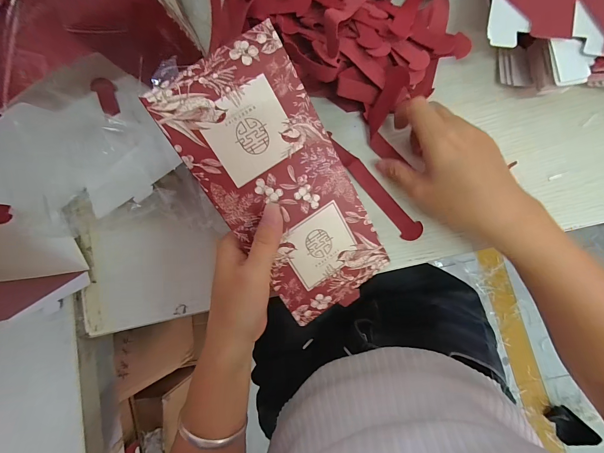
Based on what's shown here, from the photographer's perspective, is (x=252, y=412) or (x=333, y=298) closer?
(x=333, y=298)

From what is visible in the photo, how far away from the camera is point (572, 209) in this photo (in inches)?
10.47

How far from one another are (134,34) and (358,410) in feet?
1.23

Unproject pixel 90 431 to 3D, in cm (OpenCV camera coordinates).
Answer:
(-20.3, 19.7, 28.7)

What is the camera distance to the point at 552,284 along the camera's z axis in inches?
8.58

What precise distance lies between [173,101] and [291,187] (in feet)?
0.32

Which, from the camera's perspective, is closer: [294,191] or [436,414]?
[294,191]

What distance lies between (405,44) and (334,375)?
324mm

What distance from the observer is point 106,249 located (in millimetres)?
297

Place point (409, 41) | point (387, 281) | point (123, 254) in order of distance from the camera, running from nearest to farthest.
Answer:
point (409, 41) < point (123, 254) < point (387, 281)

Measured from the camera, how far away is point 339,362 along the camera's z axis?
329 mm

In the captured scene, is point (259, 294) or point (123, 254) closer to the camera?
point (259, 294)

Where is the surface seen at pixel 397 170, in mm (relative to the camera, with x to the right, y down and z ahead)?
(84, -49, 260)

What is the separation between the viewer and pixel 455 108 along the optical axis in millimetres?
288

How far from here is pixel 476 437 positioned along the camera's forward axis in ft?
0.78

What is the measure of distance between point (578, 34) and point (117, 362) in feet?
2.26

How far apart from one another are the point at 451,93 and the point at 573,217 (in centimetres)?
15.6

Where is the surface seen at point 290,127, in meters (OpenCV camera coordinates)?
(-0.008, -0.072, 0.216)

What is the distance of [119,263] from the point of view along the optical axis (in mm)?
298

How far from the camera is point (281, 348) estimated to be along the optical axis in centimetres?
40.5

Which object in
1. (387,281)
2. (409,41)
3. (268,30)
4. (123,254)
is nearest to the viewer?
(268,30)

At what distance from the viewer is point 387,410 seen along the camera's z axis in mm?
269

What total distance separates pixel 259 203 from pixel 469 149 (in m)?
0.16
